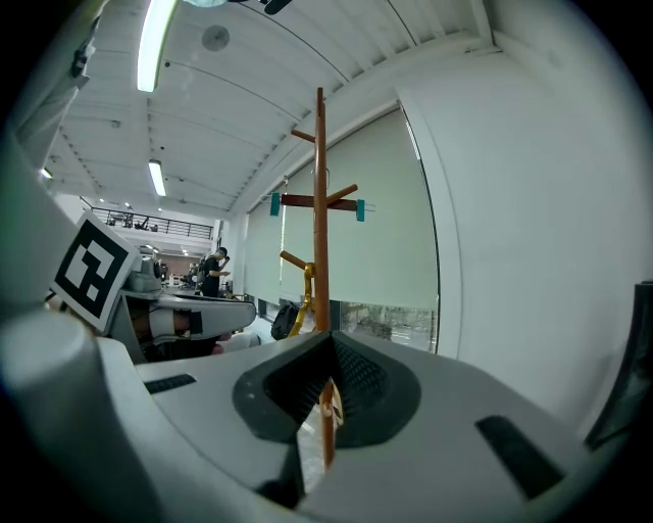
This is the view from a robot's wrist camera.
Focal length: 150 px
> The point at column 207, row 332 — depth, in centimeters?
10.3cm
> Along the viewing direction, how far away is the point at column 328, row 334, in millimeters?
100mm
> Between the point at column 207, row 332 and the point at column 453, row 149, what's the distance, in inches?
41.3in
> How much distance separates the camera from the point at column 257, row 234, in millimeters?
2687mm
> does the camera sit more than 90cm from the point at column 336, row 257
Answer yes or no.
yes
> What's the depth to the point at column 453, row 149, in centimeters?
55.6cm
